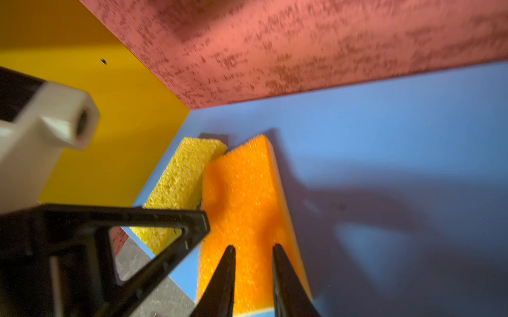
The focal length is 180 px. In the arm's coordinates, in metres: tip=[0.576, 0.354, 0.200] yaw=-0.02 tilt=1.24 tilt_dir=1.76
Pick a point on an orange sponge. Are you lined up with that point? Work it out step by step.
Orange sponge: pixel (244, 206)
Spot straight below the gripper: (262, 261)
Error right in the picture: about -0.012 m
Error up in the picture: about 0.035 m
Picture right, in the arm's axes = (cos(yaw), sin(yaw)) = (cos(-0.02), sin(-0.02)) = (1.000, -0.020)
Picture up, in the arm's axes = (-sin(yaw), cos(yaw)) = (0.020, 1.000)
Move = error right * picture right + error up * picture up = -0.012 * (1.000, -0.020) + 0.035 * (0.020, 1.000) = (-0.011, 0.035) m
Target = tip + move = (0.576, 0.354) + (-0.011, 0.035) = (0.565, 0.389) m
Length of the move = sqrt((-0.011)^2 + 0.035^2) = 0.037 m
Lined up (within 0.02 m)? 0.037 >= 0.02, so no
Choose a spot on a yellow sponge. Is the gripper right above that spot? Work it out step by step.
Yellow sponge: pixel (177, 193)
Spot straight below the gripper: (262, 261)
Error right in the picture: about -0.101 m
Error up in the picture: about 0.072 m
Picture right, in the arm's axes = (cos(yaw), sin(yaw)) = (cos(-0.02), sin(-0.02)) = (1.000, -0.020)
Picture up, in the arm's axes = (-sin(yaw), cos(yaw)) = (0.020, 1.000)
Move = error right * picture right + error up * picture up = -0.101 * (1.000, -0.020) + 0.072 * (0.020, 1.000) = (-0.100, 0.074) m
Target = tip + move = (0.576, 0.354) + (-0.100, 0.074) = (0.476, 0.428) m
Length of the move = sqrt((-0.100)^2 + 0.074^2) = 0.124 m
Lined up (within 0.02 m)? 0.124 >= 0.02, so no
